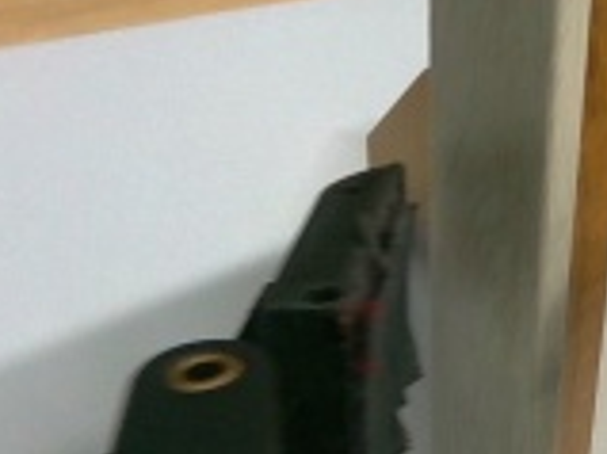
Find the depth of the point at 124,307. In mm, please.
=> Approx. 266 mm.
Estimate the camera's range to the point at 292,387. In mm, please.
=> Approx. 77 mm.
The point at 544,139 or the point at 158,246, farther from camera?
=> The point at 158,246.
Which one is less deep in the scene, the point at 322,436 or the point at 292,40?
=> The point at 322,436.
How far back from the lens is the point at 169,158 in mm?
=> Approx. 316 mm.
